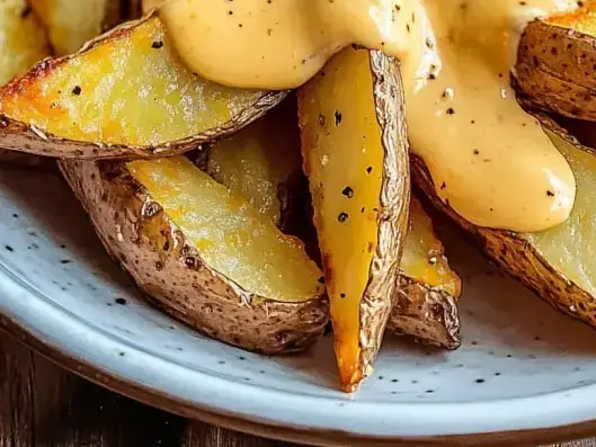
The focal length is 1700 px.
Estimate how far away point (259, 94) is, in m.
0.351
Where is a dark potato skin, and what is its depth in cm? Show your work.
Location: (185, 266)
Opposite edges: (61, 169), (298, 349)
Size in pixels = sqrt((298 - 61)^2 + (349 - 169)^2) = 298 px
Physical size ≈ 6.0 cm
Distance = focal length * physical size / size in pixels = 1700 * 6.0 / 298 = 34.2 cm
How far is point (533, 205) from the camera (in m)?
0.341
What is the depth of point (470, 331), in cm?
35.9
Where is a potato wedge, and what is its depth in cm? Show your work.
Location: (356, 197)
Opposite edges: (353, 48), (359, 383)
Size in pixels = sqrt((359 - 353)^2 + (383 - 48)^2) = 335 px
Physical size ≈ 6.6 cm
Distance = focal length * physical size / size in pixels = 1700 * 6.6 / 335 = 33.5 cm
